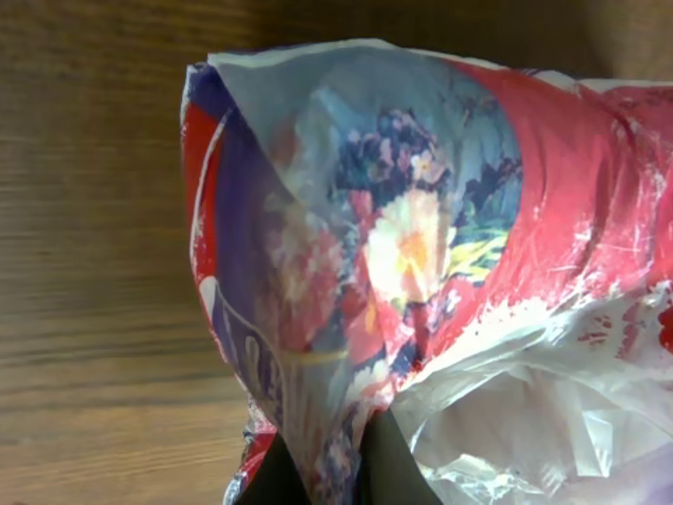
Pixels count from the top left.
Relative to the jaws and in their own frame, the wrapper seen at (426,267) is 1.4 centimetres right, 3.9 centimetres up and 0.8 centimetres back.
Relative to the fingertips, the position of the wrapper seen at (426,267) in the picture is higher.
